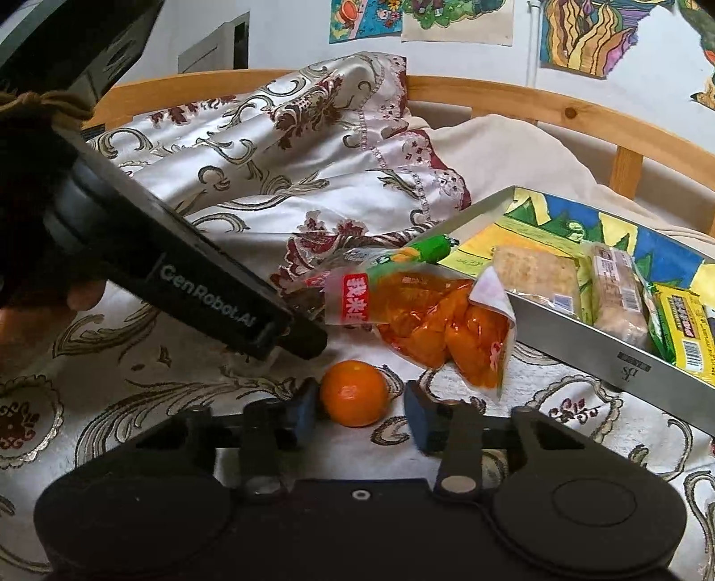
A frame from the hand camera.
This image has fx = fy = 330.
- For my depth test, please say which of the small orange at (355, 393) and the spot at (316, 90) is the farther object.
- That's the spot at (316, 90).
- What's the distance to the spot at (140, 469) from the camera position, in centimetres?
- It's about 5.2cm away.
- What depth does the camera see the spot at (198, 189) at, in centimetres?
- Roughly 27.7cm from the viewpoint.
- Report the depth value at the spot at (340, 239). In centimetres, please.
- The depth is 25.0cm.
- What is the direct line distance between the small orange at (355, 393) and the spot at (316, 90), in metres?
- approx 0.384m
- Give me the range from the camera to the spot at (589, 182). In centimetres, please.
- The depth is 35.4cm.
